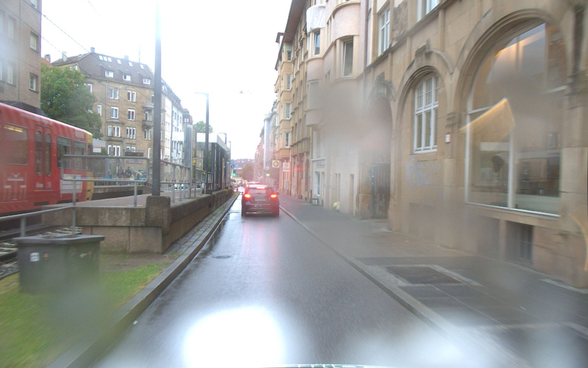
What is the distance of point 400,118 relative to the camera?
1554 cm

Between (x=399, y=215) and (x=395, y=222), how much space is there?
0.83 feet

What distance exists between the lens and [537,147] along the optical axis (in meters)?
10.8

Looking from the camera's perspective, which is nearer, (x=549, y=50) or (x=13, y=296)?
(x=13, y=296)

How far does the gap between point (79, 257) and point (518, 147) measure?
7690 millimetres

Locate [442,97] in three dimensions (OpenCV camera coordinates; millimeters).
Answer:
(3624, -2015, 12482)

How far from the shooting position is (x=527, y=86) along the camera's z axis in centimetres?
1110

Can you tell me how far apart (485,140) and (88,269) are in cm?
882

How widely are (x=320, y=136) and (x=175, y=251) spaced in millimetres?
24702

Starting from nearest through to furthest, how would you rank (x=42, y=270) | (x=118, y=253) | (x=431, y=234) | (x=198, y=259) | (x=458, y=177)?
1. (x=42, y=270)
2. (x=118, y=253)
3. (x=198, y=259)
4. (x=458, y=177)
5. (x=431, y=234)

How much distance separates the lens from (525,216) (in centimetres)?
873

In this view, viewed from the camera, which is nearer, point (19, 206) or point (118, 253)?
point (118, 253)

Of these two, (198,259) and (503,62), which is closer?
(198,259)

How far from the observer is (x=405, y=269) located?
28.7ft

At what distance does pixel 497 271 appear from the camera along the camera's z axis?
8.45 metres

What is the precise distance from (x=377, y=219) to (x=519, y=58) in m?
9.91

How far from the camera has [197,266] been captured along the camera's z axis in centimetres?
951

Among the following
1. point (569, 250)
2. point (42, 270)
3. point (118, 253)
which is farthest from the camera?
point (118, 253)

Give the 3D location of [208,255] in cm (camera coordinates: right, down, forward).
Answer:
(-204, 161, 1121)

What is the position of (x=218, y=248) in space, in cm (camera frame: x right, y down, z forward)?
(-198, 157, 1216)

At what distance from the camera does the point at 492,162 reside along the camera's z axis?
10.8 m

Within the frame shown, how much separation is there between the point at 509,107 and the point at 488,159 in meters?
2.14

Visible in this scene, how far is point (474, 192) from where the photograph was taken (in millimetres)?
11365
